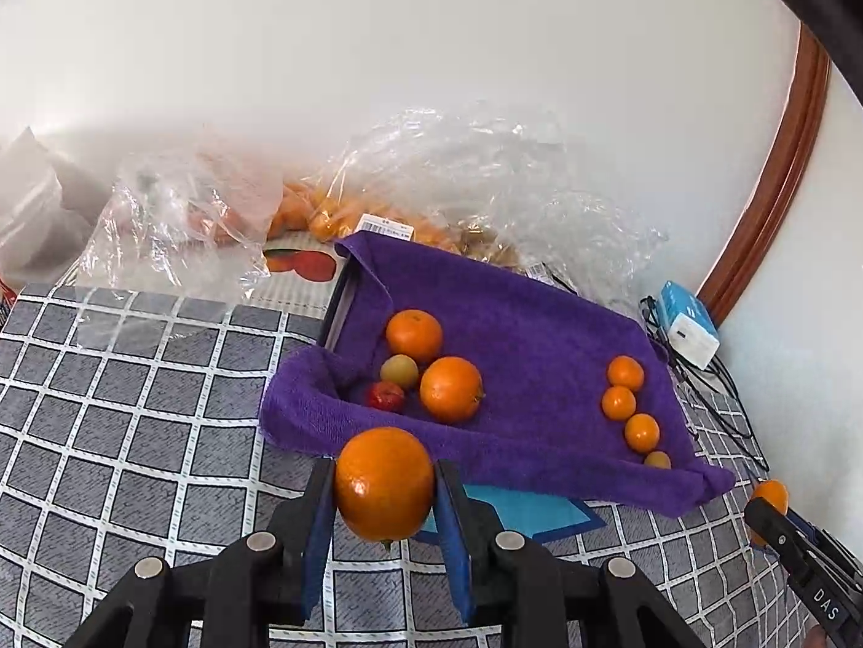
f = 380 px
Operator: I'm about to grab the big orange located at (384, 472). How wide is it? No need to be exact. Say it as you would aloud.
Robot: three centimetres
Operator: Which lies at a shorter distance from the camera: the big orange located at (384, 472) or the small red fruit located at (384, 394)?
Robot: the big orange
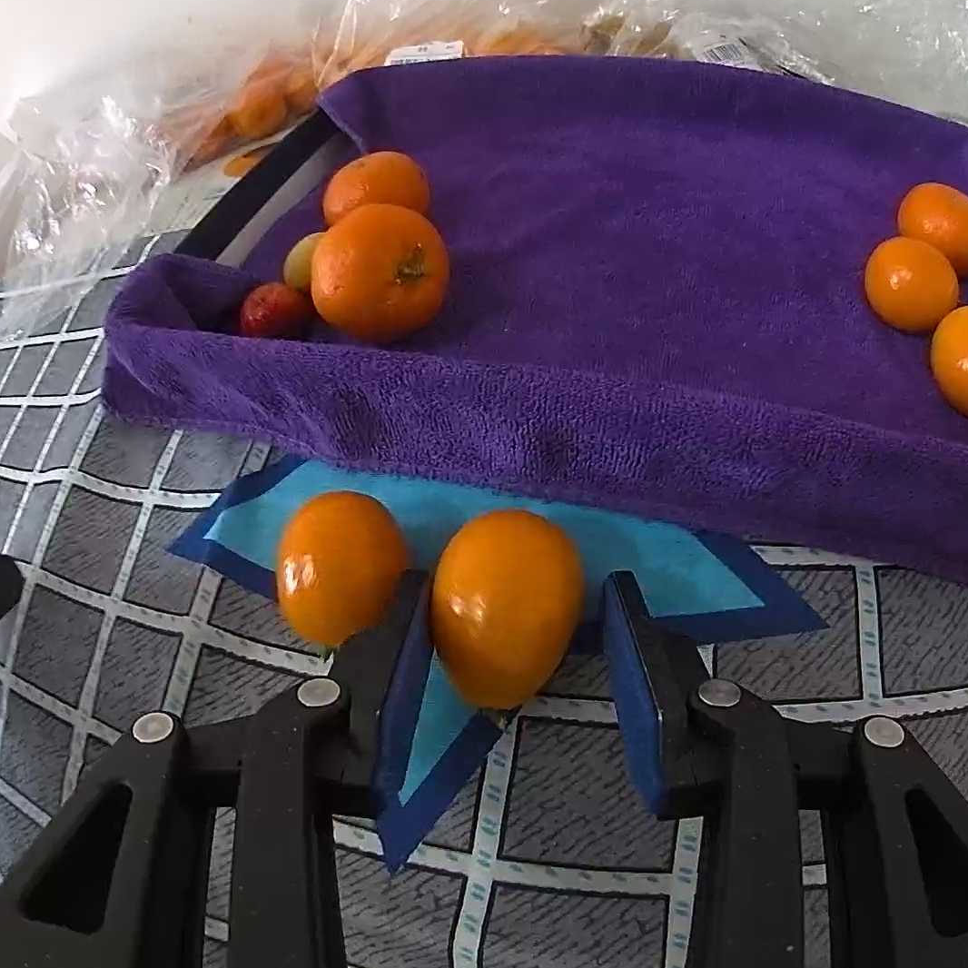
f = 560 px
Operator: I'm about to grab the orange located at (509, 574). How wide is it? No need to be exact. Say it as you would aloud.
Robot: three centimetres
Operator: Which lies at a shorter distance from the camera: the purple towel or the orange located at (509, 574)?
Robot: the orange
